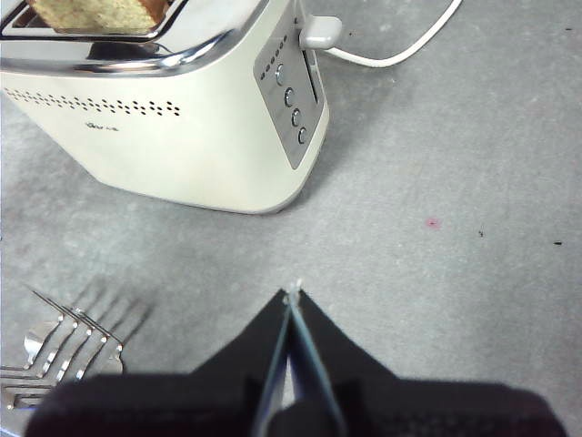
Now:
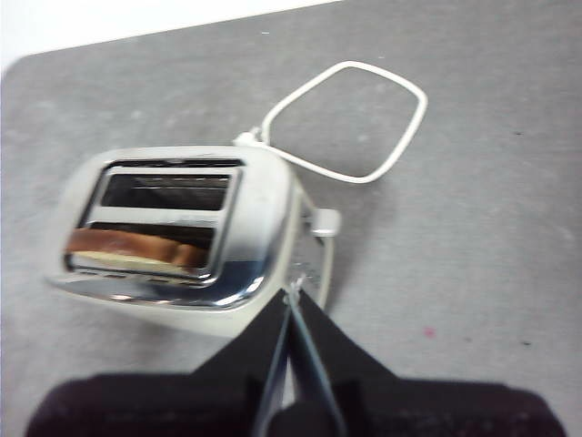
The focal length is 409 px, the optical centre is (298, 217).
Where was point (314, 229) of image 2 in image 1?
[304, 37]
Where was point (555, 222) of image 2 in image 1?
out of view
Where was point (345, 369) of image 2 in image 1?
on the gripper
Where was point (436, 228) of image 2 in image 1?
[457, 117]
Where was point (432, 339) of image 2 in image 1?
[434, 230]
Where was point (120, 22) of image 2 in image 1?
out of view
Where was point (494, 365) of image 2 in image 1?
[510, 264]
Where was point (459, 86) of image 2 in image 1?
out of view
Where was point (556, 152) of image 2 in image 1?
out of view
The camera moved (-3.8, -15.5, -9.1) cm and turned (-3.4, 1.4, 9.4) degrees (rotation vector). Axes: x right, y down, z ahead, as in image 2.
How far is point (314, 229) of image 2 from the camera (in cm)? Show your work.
In image 1: (304, 37)
Lens distortion: small
With the camera's turn undone = (304, 37) rotated by (3.4, -1.4, -9.4) degrees = (262, 9)
Parallax in y = 9 − 229 = -220 px
Pixels from centre = 9 − 217 = -208 px
Depth = (focal length × move down − pixels from centre × move ahead) ÷ parallax = (409 × (-15.5) − (-208) × (-9.1)) ÷ (-220) = (-6339.5 − 1892.8) ÷ (-220) = -8232.3 ÷ (-220) = 37.4 cm
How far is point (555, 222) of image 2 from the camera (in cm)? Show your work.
In image 1: out of view, so can't triangulate
Depth by eye ≈ 44.3 cm
